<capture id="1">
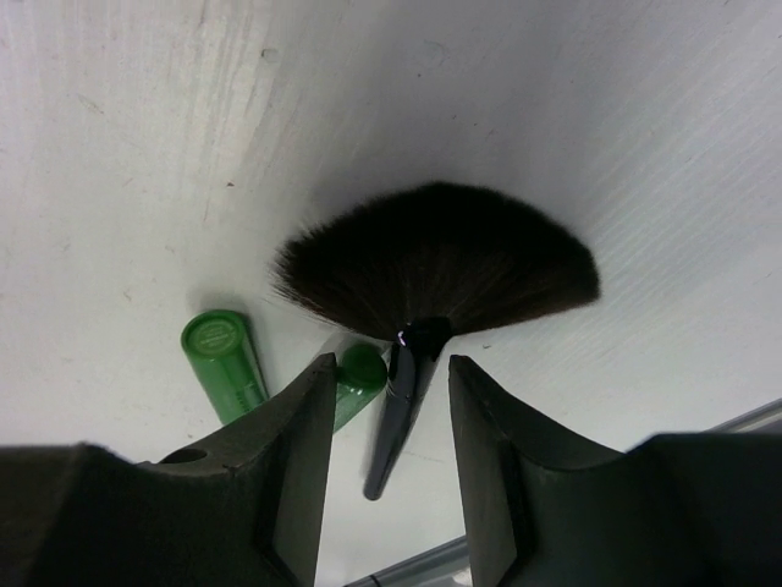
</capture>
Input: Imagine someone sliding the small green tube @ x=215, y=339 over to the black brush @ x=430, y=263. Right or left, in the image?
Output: Right
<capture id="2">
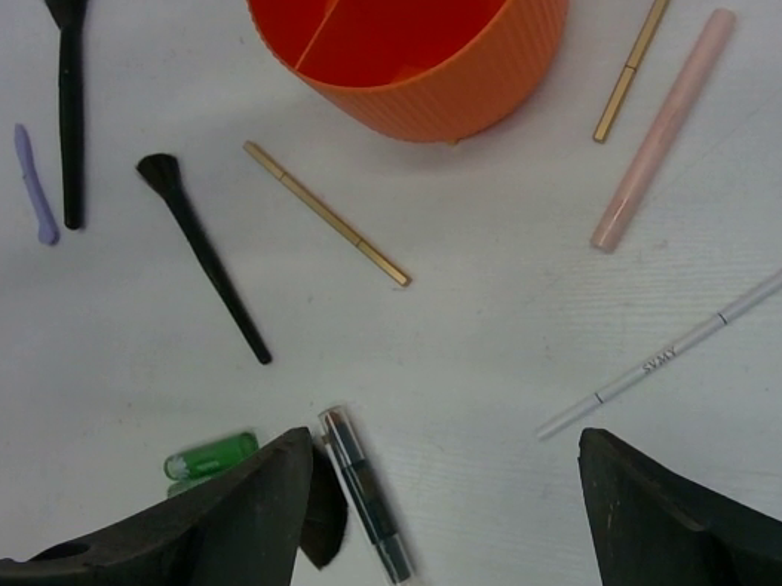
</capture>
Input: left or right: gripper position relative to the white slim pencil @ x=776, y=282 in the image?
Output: Left
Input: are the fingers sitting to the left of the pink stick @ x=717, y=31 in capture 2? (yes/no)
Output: Yes
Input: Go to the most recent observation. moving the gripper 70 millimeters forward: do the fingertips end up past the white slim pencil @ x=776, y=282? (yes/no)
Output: No
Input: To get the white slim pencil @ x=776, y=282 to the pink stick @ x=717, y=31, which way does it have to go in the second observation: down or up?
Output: Up
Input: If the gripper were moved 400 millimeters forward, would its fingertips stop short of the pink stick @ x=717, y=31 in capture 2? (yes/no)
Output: No
